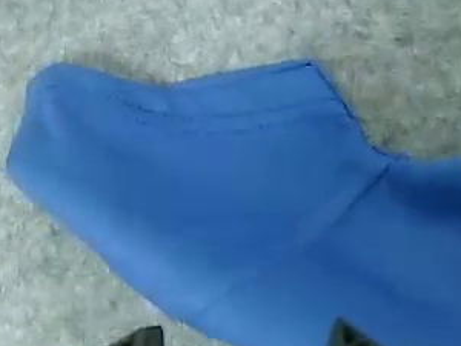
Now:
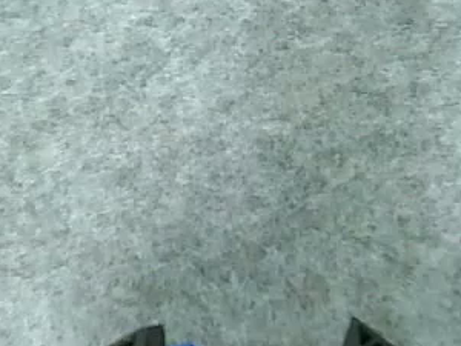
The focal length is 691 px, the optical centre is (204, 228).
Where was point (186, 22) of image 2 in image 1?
out of view
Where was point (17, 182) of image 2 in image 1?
out of view
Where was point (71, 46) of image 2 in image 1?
out of view
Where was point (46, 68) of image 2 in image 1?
out of view
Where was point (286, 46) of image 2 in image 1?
out of view
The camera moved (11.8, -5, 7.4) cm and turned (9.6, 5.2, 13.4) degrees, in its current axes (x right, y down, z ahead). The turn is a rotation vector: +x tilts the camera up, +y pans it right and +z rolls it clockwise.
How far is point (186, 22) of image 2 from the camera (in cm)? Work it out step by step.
Match in image 1: out of view, so can't triangulate
Depth ≈ 17.8 cm
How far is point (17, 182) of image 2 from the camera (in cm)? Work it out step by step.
Match in image 1: out of view, so can't triangulate
Depth ≈ 17.2 cm
